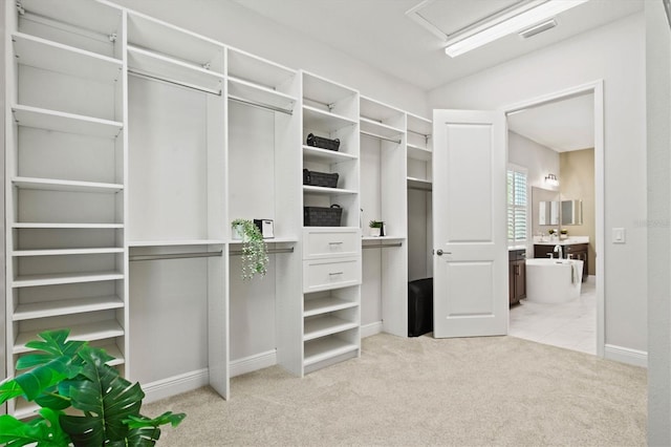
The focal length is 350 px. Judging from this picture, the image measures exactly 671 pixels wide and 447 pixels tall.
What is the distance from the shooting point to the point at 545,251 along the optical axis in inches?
255

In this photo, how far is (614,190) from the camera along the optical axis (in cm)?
296

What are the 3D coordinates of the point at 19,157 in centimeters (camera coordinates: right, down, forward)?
(-167, -35, 186)

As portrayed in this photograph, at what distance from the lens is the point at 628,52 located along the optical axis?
9.50 feet

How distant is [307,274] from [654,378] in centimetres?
194

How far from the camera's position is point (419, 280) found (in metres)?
3.91

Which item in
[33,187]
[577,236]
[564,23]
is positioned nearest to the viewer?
[33,187]

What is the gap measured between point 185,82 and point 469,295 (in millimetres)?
3151

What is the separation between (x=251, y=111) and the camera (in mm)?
2773

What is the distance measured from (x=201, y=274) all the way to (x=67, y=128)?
1183mm

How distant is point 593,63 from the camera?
10.1 feet

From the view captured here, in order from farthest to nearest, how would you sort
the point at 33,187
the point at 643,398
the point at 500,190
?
the point at 500,190, the point at 643,398, the point at 33,187

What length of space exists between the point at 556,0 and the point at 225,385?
3.61 meters

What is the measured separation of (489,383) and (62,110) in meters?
3.21

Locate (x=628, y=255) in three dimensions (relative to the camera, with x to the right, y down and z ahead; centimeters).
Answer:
(239, 26, 288)

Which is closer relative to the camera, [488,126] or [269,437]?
[269,437]

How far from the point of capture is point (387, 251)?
12.2 ft

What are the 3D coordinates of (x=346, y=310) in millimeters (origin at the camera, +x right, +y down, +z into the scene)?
(97, 759, 3096)

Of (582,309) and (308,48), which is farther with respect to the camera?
(582,309)

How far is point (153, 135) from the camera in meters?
2.32

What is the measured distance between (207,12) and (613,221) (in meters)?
3.61

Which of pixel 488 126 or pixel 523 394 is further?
pixel 488 126

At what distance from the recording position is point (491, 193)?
3.62 metres
